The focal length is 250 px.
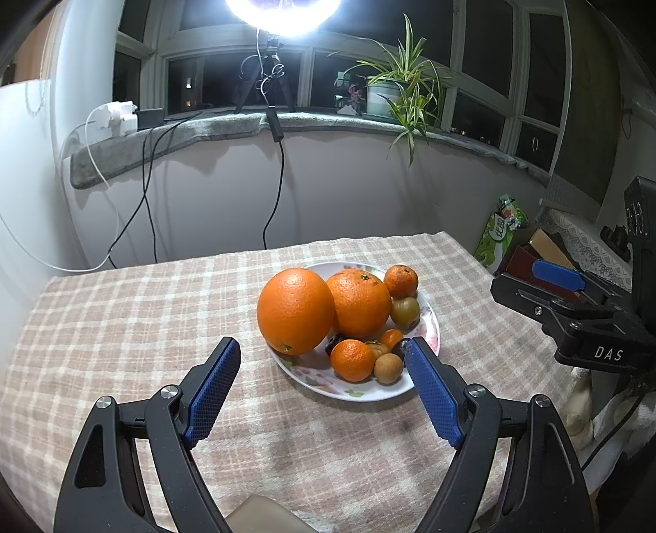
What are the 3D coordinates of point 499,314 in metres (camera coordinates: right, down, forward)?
(0.254, 0.060, 0.295)

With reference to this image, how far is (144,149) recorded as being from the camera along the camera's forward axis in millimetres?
327

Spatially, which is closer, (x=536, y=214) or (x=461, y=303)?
(x=461, y=303)

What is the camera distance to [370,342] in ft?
0.722

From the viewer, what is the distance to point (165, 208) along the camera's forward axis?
42.5 centimetres

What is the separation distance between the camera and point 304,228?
0.556m

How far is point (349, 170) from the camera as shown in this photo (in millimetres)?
497

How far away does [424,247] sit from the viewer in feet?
1.409

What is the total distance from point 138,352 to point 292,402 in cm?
17.4

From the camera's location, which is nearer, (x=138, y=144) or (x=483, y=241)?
(x=138, y=144)

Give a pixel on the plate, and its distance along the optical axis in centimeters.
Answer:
[430,327], 23.8 centimeters

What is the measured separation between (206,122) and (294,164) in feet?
0.628

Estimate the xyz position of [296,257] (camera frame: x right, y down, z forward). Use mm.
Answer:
(-39, -22, 370)

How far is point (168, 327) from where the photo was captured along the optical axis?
241 mm

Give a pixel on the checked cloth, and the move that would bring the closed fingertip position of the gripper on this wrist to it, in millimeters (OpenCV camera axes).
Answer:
(143, 311), offset (-222, 14, 121)

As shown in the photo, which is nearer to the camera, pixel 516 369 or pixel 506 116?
pixel 516 369

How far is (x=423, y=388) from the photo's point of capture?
88mm

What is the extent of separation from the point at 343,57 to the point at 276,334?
4.170 feet

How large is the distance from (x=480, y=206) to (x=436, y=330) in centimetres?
63.9
